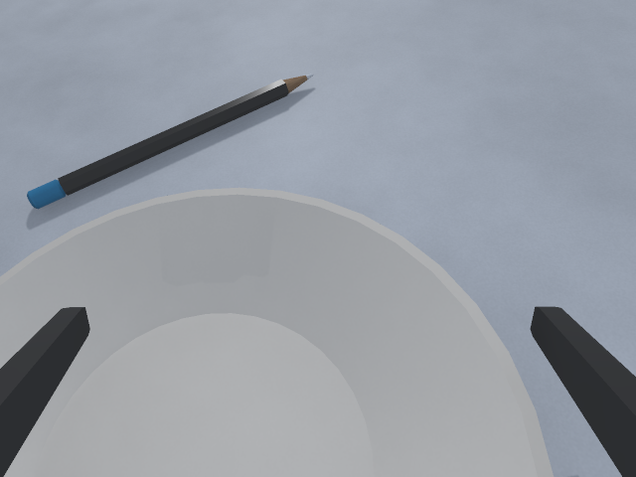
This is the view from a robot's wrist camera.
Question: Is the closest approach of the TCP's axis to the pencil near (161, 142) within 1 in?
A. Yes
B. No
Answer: B

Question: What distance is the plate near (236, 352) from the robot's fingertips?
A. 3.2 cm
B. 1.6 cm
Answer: A

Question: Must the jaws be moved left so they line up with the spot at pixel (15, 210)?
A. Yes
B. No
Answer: A

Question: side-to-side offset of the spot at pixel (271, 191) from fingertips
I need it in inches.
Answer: Left by 0.4 in.

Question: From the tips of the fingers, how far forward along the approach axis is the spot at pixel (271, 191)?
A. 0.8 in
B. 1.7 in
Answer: B

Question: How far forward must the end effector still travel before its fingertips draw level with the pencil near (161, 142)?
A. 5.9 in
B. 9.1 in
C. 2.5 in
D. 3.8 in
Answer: D

